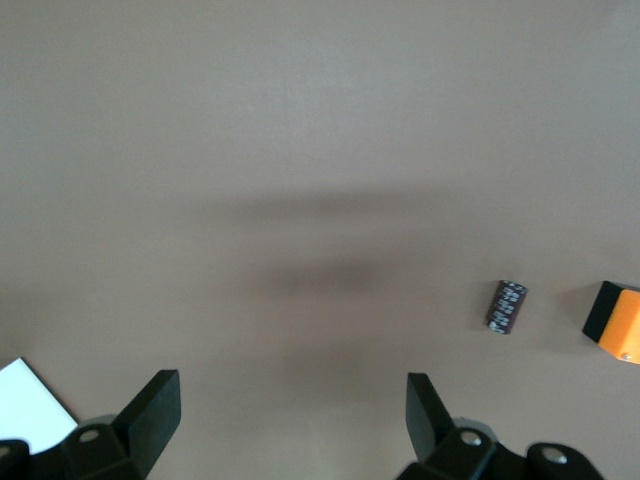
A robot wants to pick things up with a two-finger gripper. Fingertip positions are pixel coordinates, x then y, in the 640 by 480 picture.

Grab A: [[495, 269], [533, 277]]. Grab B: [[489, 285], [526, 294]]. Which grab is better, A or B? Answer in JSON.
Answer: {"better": "B", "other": "slips"}

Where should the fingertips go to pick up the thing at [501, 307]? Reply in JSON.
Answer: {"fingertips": [[494, 335], [524, 275]]}

